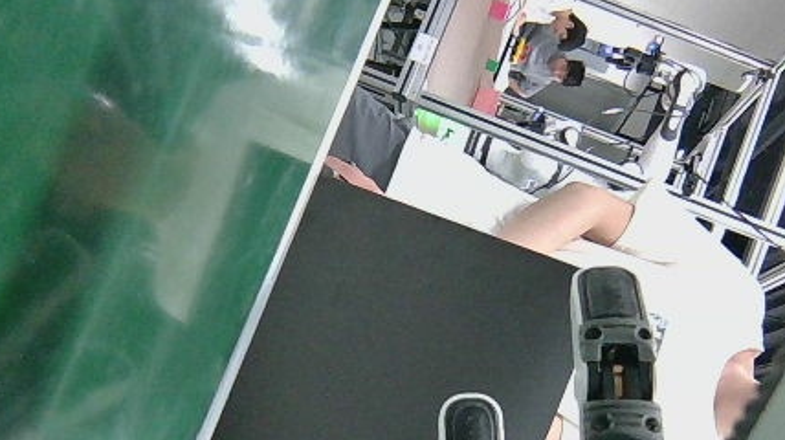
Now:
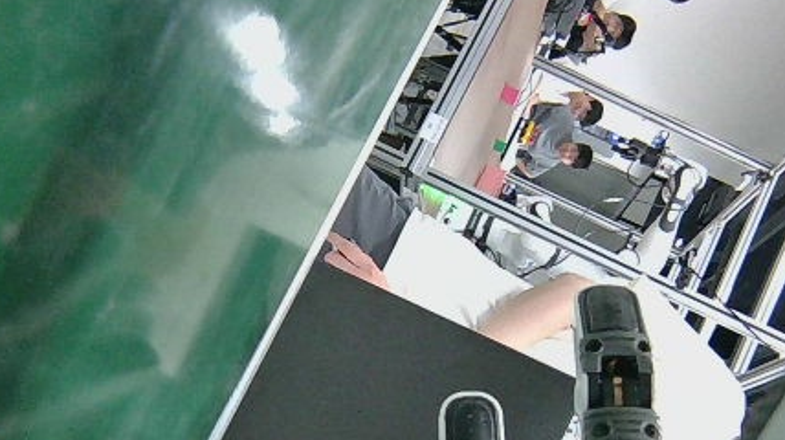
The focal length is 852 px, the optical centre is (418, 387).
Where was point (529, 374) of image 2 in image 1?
[544, 275]
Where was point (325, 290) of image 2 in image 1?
[330, 209]
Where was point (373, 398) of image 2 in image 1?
[388, 312]
